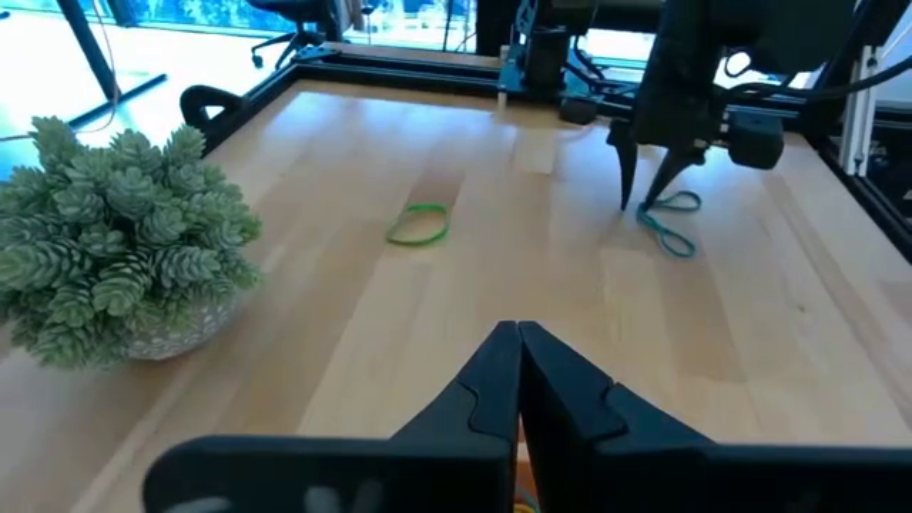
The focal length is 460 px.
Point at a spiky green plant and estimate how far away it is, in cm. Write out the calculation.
Location: (128, 223)
Endpoints: (130, 131), (130, 339)
Apparent size = 339 - 131 = 208 px
True size ~ 11.5 cm
Distance = focal length * true size / apparent size = 460 * 11.5 / 208 = 25.4 cm
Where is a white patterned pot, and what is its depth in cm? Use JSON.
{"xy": [160, 344], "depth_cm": 27.7}
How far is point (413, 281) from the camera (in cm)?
37.3
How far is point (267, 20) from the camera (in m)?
3.166
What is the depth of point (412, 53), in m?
0.742
